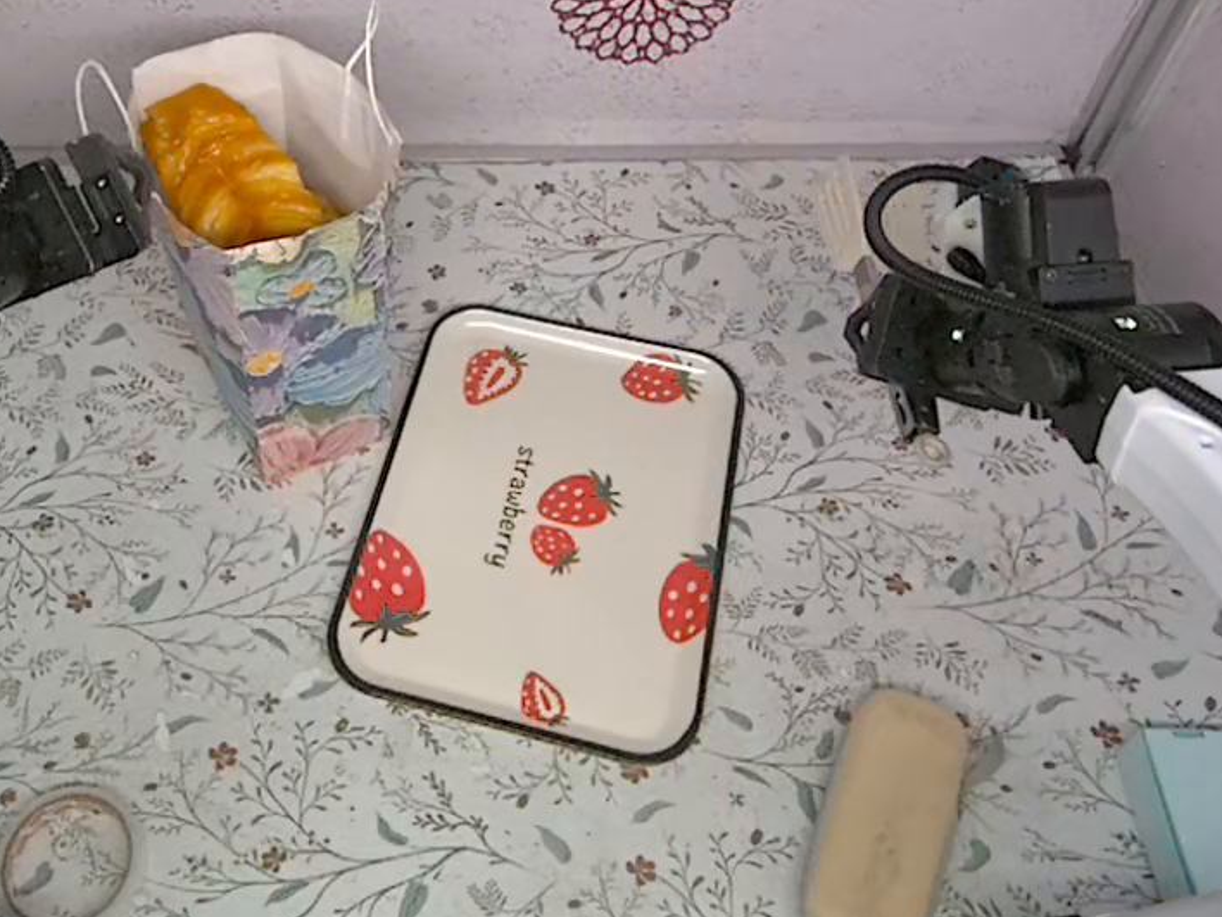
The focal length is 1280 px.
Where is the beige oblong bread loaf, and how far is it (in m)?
(894, 781), 0.838 m
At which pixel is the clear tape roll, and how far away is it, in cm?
(73, 847), 84.3 cm
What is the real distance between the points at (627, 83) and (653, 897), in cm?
71.5
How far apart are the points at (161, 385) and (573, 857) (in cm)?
49.2
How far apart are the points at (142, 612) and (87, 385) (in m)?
0.217
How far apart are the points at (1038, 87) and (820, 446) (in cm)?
46.4
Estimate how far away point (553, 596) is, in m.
0.950
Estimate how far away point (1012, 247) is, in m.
0.680
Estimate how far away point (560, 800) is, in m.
0.858
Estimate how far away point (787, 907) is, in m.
0.818
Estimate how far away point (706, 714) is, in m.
0.890
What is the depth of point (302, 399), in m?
0.948
